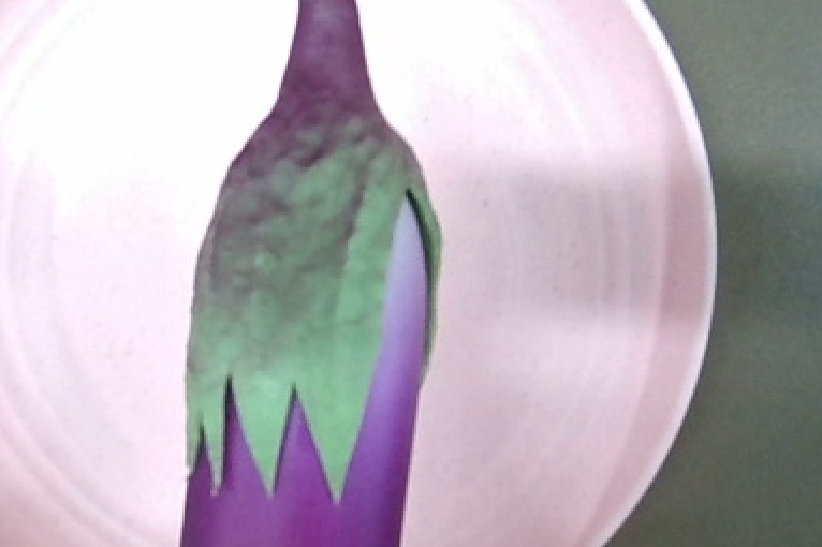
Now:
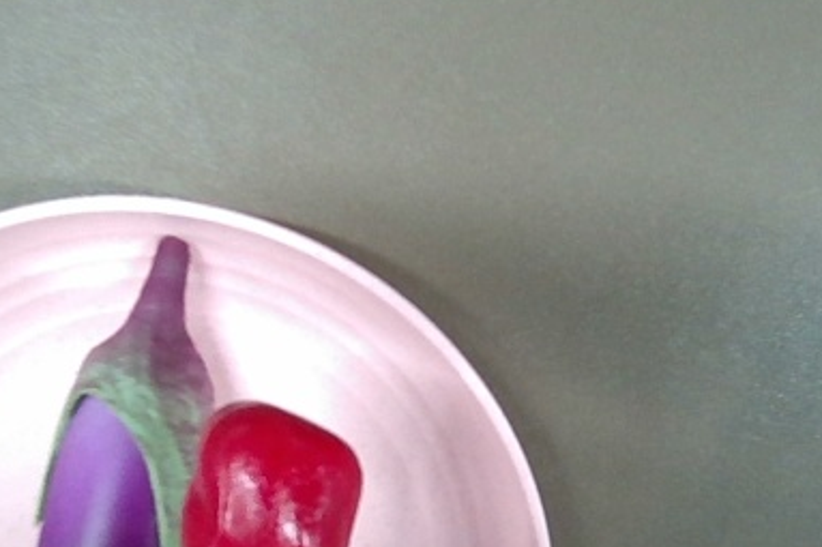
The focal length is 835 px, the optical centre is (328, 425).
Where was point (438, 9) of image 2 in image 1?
out of view
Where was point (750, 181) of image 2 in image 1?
out of view
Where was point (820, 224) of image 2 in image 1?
out of view
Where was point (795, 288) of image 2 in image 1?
out of view
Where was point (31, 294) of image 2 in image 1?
out of view
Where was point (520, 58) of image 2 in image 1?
out of view
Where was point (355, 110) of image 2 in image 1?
out of view
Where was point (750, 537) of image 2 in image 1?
out of view
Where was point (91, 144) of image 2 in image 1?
out of view
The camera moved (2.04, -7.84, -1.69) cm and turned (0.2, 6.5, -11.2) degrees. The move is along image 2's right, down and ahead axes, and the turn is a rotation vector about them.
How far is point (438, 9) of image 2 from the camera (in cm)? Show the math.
Match in image 1: out of view, so can't triangulate
Depth ≈ 19.0 cm
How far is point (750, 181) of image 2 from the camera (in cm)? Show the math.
Match in image 1: out of view, so can't triangulate
Depth ≈ 19.8 cm
